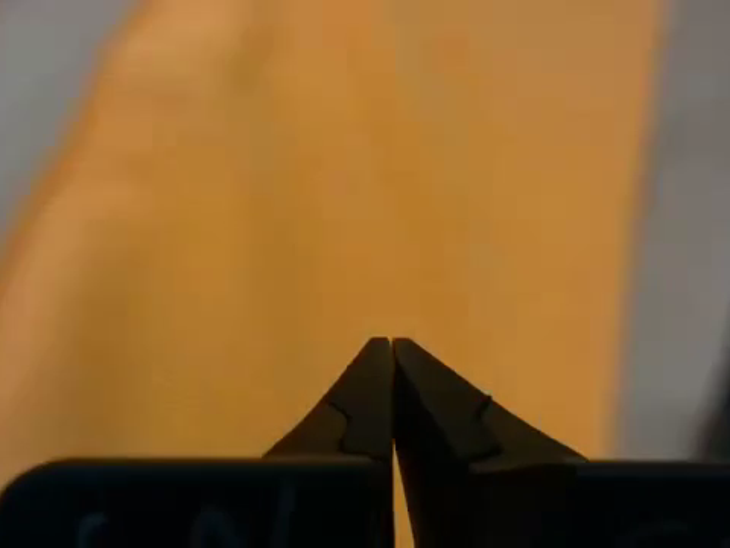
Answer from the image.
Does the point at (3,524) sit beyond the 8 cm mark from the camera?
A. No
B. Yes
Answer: A. No
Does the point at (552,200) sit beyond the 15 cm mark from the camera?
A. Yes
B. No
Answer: A. Yes
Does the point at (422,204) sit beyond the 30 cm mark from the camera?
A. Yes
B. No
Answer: B. No
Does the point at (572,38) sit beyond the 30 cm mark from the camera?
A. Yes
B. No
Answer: B. No
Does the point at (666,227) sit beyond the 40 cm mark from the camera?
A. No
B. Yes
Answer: A. No
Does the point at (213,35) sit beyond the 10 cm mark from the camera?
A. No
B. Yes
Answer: B. Yes
